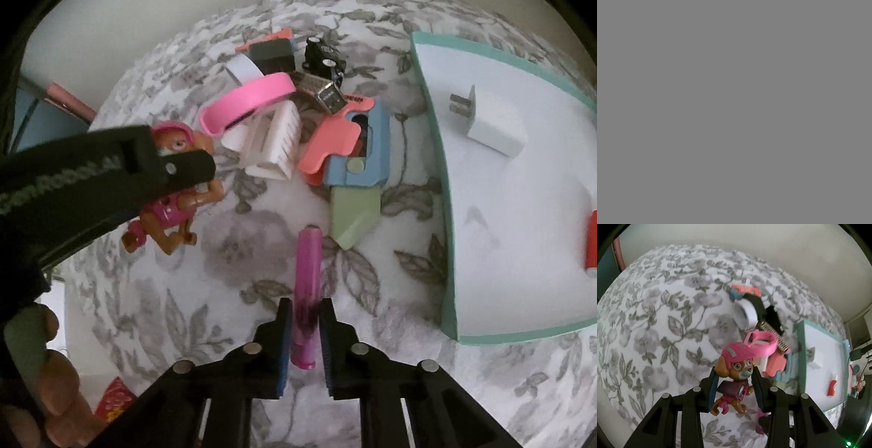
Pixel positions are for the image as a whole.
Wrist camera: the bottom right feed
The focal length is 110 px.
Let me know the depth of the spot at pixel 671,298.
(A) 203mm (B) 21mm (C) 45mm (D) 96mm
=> (A)
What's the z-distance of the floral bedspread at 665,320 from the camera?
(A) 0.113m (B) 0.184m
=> (B)
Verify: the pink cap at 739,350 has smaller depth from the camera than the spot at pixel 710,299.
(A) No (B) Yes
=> (B)
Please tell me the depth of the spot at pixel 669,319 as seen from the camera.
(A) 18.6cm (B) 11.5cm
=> (A)
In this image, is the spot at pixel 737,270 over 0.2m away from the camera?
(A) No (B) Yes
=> (B)
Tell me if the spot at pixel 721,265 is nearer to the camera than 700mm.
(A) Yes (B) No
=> (A)
